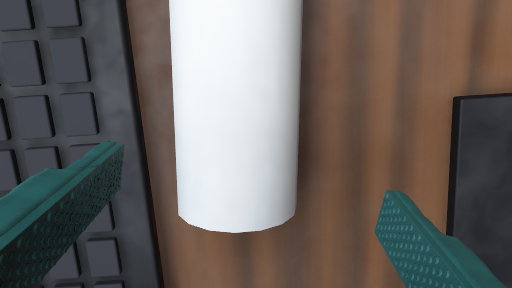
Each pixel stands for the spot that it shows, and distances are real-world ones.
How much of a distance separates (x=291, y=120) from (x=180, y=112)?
0.240ft

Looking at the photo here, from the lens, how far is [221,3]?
24.0 centimetres

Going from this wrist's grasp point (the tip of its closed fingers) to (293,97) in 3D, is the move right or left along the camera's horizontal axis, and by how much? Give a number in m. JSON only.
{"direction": "right", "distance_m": 0.026}

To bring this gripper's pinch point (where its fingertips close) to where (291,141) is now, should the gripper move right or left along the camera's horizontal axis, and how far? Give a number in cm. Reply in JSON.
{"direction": "right", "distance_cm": 2.5}

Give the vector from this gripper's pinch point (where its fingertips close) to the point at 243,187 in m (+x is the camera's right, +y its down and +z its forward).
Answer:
(-0.006, 0.006, 0.061)

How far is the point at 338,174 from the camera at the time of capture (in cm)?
35.9

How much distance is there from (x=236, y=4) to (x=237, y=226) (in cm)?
13.8

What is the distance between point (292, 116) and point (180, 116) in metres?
0.074

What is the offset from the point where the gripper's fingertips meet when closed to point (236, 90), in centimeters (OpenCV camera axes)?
(-1.0, -5.5, 4.4)

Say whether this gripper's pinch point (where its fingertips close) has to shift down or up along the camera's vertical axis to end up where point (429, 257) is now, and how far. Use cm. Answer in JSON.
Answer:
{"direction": "down", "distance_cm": 1.9}

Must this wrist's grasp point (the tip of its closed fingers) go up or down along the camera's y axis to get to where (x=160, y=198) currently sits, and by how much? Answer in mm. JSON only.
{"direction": "down", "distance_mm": 25}

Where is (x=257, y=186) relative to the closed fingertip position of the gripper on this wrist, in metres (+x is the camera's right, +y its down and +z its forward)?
(0.002, 0.005, 0.062)

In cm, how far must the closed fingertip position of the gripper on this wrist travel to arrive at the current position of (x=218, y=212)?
7.3

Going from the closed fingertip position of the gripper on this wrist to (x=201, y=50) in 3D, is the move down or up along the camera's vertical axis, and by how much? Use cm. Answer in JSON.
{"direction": "up", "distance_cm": 7.8}

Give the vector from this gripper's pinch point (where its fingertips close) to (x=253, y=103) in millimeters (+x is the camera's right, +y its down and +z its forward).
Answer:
(0, -47, 48)

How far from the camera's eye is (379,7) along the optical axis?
0.326m

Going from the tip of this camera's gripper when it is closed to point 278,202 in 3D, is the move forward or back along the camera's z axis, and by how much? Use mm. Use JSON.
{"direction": "forward", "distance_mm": 74}

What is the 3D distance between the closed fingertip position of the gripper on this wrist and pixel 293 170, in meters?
0.088

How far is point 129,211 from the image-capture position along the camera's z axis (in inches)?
13.68

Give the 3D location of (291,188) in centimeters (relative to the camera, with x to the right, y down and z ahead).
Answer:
(2.5, 3.1, 29.2)
